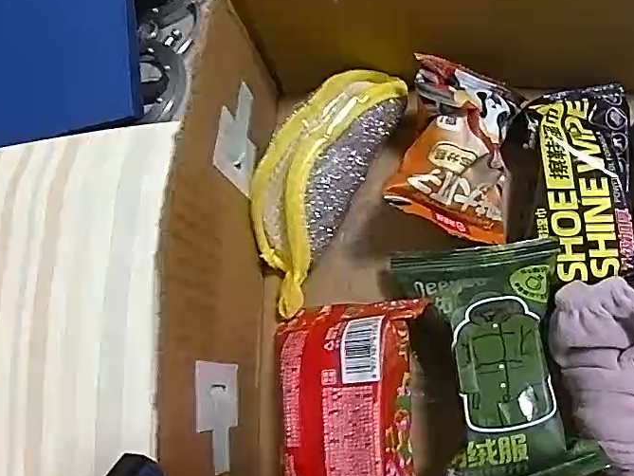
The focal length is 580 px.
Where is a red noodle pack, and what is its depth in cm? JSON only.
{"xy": [346, 413], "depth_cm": 25.0}
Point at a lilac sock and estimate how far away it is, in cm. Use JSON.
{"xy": [611, 375], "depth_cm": 25.5}
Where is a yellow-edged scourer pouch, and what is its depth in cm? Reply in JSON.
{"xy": [317, 167], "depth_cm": 28.0}
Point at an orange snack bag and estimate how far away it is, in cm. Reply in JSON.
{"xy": [455, 162], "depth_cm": 26.3}
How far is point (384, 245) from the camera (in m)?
0.314
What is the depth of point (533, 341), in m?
0.252
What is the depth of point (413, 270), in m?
0.286
